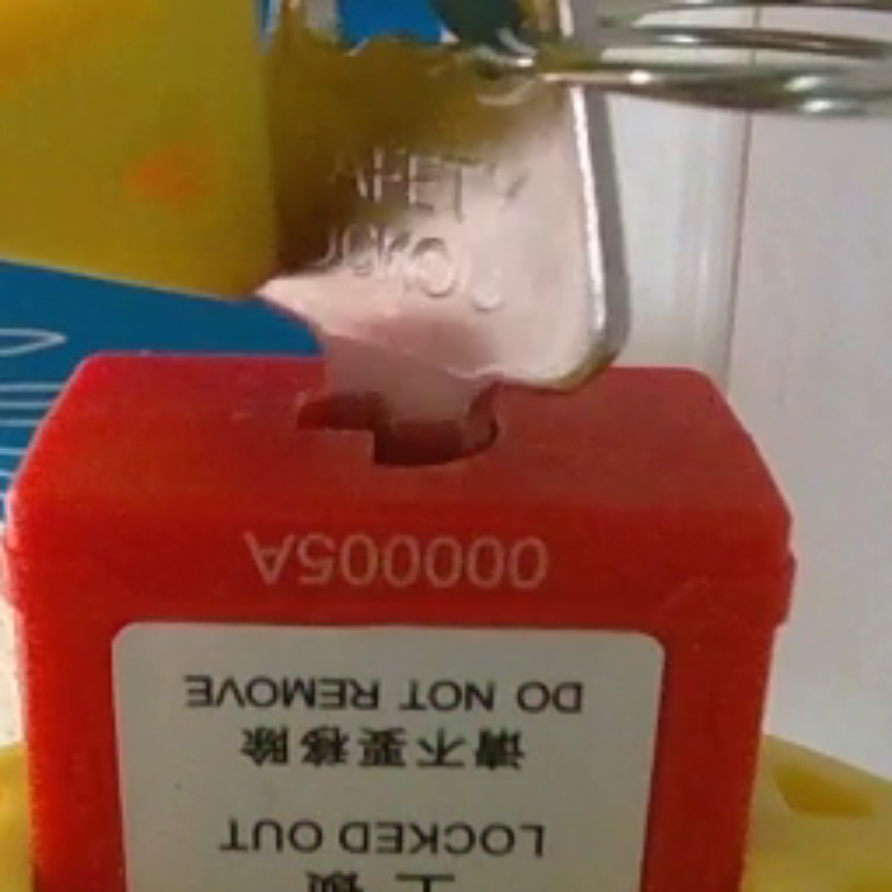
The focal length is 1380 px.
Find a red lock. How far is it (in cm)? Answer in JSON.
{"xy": [400, 736], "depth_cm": 6.8}
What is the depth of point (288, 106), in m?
0.068
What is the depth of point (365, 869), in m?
0.070
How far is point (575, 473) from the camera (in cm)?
6.9
